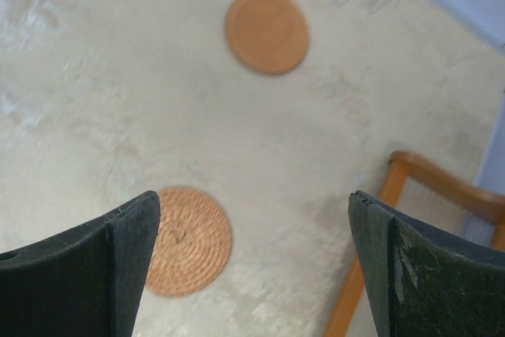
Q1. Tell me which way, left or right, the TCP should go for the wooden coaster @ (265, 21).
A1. right

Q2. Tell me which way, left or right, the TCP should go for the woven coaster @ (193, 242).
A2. left

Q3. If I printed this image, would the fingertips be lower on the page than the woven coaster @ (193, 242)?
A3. no

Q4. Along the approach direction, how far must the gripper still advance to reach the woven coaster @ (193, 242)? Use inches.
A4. 1.9 in

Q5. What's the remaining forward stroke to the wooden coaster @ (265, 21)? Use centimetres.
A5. 24.1 cm

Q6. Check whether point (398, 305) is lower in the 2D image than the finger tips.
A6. yes

